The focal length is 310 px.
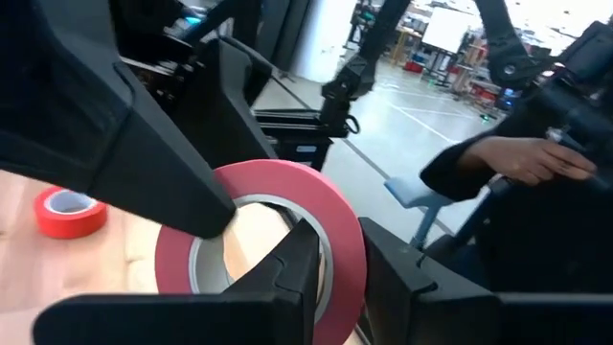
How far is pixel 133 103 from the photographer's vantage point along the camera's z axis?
7.3 centimetres

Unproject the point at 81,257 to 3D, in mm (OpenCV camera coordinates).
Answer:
(-214, 77, 289)

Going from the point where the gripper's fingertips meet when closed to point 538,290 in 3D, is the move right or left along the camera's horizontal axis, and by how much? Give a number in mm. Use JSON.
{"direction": "right", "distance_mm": 403}

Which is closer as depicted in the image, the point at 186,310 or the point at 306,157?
the point at 186,310

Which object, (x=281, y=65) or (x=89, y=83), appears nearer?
(x=89, y=83)

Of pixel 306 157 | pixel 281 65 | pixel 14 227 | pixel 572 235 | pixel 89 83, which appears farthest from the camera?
pixel 281 65

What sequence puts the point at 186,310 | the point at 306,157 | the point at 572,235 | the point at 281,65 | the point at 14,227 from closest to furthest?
the point at 186,310 → the point at 14,227 → the point at 572,235 → the point at 306,157 → the point at 281,65

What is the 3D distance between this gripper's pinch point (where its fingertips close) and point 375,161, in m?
2.589

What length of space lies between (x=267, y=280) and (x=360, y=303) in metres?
0.038

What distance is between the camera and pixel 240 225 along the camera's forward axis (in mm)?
383

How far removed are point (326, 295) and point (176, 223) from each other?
0.046 metres

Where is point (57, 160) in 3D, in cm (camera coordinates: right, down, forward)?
(-6.1, -0.4, 7.4)

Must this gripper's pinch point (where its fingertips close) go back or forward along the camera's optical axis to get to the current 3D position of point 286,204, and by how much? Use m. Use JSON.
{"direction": "back", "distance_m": 0.019}

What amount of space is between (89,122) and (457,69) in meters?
5.473

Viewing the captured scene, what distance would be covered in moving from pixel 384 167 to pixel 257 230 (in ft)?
7.587

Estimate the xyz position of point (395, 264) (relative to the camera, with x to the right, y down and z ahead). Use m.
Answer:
(0.019, 0.020, 0.070)

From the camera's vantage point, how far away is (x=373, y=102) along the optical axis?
4.227m

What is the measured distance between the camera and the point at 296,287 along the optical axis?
61 mm

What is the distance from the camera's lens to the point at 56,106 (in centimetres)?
7.1

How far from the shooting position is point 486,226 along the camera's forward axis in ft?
2.211

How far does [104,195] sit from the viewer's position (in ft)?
0.249

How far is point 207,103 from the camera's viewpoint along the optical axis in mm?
133

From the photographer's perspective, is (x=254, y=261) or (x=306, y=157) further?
(x=306, y=157)

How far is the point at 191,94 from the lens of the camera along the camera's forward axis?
13.8 centimetres

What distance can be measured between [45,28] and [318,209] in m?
0.077

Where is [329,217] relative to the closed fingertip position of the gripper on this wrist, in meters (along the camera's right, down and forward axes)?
(-0.004, -0.007, -0.020)

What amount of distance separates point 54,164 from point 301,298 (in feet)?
0.222
